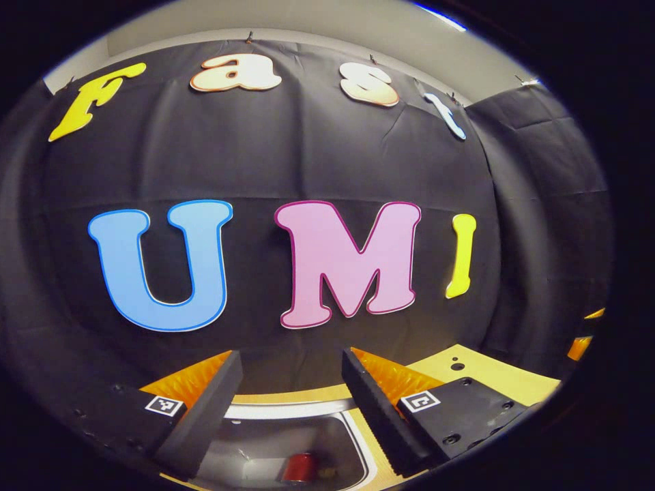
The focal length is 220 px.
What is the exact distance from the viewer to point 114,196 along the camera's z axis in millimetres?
282

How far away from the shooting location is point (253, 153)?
39.5 cm

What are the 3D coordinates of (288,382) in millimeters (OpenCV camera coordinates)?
(-92, 441, 495)

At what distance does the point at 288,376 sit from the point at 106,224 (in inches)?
24.72

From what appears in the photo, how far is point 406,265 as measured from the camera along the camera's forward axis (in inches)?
21.28

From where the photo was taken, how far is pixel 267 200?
0.416 metres

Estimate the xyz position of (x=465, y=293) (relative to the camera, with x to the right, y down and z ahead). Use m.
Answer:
(0.516, 0.188, 0.667)

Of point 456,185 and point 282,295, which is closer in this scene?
point 282,295

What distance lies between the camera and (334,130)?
45.1 centimetres

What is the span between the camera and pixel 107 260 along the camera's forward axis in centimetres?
27.9

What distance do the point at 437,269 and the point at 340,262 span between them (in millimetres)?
325

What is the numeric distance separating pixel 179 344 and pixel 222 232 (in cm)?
32.5

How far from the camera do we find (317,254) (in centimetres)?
45.8

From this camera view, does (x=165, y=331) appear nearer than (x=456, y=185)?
Yes

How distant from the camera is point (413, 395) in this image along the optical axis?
0.067 metres

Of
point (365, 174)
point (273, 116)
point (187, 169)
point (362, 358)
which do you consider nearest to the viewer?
point (362, 358)

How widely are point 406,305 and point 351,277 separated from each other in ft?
0.711
